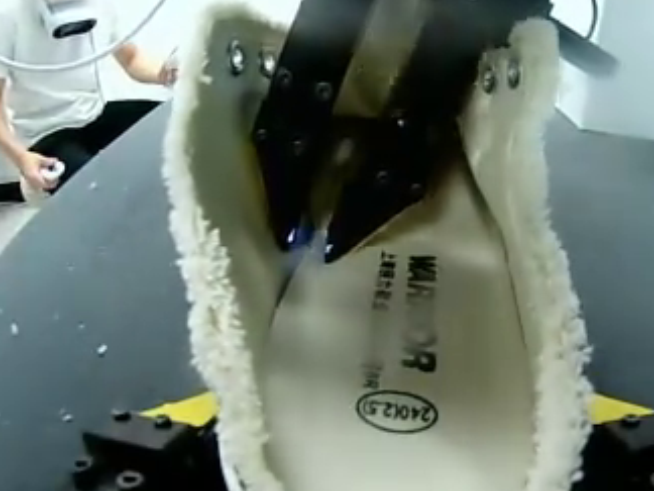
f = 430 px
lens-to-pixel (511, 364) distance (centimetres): 9.2
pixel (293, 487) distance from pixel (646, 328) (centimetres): 14.0
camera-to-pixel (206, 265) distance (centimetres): 8.9
